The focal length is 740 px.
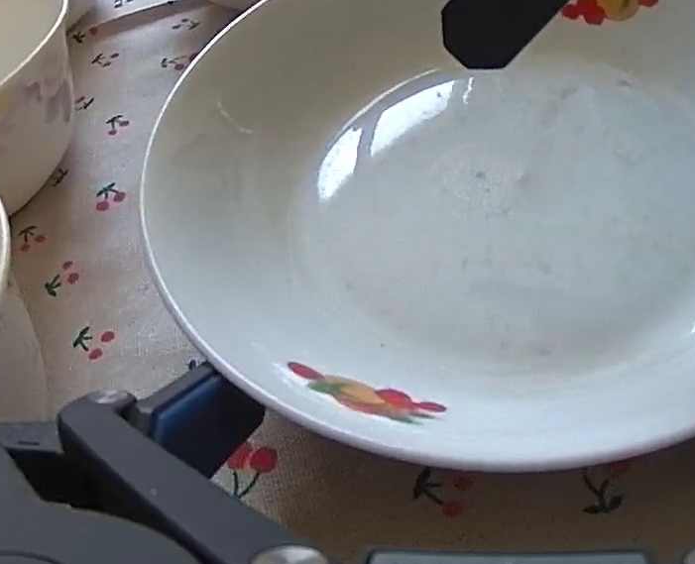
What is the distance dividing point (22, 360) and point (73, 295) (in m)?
0.064

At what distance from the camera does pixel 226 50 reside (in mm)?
189

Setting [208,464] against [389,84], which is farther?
[389,84]

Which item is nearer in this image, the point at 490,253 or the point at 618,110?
the point at 490,253

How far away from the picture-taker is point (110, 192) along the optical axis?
0.236 metres

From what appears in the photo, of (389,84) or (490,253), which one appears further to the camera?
(389,84)

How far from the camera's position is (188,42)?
0.296 m

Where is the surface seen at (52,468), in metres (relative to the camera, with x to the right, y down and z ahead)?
(-0.042, 0.026, 0.095)

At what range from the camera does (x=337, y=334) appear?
160mm

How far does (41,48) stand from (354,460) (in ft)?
0.482

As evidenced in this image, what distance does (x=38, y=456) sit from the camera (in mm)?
95

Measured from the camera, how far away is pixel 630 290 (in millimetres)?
158

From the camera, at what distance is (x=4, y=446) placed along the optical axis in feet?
0.306

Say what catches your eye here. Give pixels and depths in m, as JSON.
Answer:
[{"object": "white deep plate", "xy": [517, 202], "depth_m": 0.178}]

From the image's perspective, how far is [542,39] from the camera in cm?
20.9

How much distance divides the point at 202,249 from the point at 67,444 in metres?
0.068

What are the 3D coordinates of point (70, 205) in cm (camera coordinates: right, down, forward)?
(-9.4, -2.2, 23.5)

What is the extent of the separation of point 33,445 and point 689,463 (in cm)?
12.2
